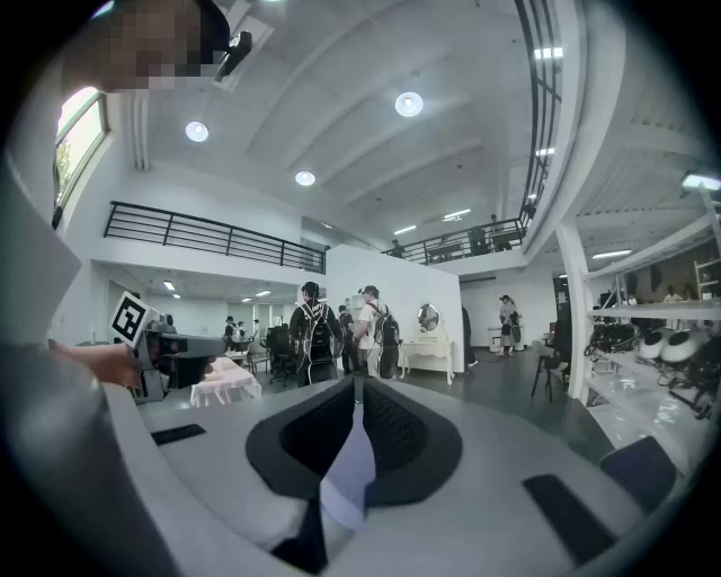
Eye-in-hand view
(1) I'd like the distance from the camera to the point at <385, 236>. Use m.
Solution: 8.07
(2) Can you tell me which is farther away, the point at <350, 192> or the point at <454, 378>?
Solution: point at <350, 192>
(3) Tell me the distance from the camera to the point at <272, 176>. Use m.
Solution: 4.19
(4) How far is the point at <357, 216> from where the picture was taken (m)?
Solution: 6.73
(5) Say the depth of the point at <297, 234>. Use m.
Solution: 4.94
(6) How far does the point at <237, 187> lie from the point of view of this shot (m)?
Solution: 3.53
